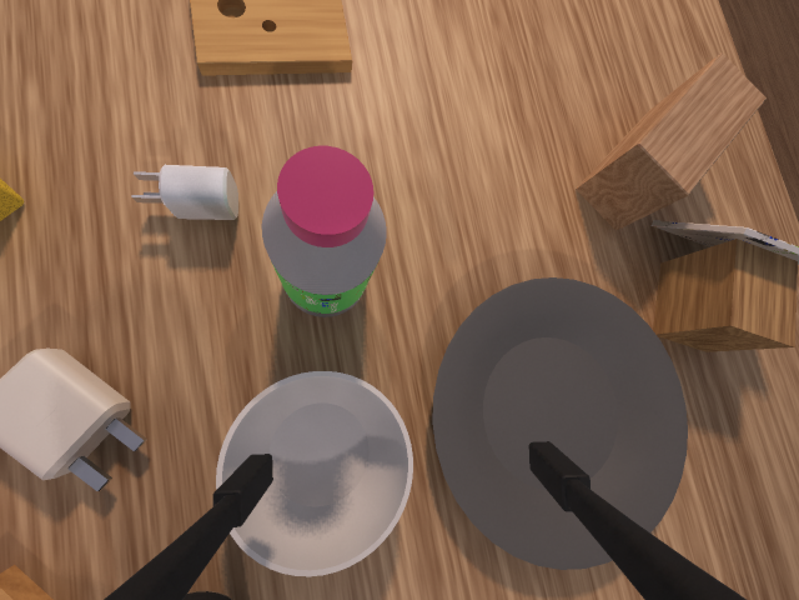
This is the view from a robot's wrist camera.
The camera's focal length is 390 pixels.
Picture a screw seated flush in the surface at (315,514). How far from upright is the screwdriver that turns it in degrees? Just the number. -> 45
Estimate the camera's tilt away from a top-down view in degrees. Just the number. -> 15
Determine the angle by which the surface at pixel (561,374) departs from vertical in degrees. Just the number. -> 90
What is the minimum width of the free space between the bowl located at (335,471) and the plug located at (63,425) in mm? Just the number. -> 45
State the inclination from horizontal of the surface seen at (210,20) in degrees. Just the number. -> 0
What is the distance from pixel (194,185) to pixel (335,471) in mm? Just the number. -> 166
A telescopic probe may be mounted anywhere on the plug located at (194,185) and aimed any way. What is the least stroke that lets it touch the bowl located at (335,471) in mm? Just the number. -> 97
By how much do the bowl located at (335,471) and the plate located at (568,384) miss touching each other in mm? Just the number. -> 21
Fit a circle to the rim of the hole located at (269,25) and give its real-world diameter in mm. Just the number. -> 9
